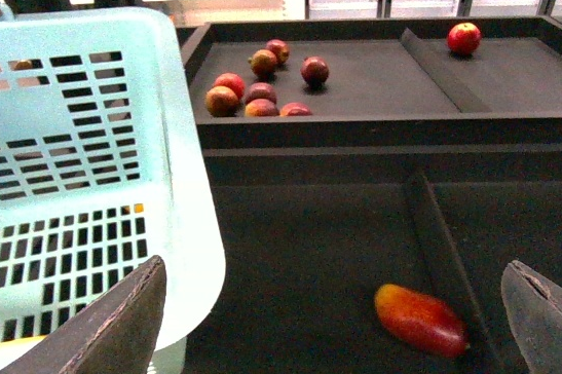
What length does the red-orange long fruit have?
11 centimeters.
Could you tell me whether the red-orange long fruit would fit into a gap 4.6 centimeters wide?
No.
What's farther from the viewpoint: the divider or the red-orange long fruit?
The divider.
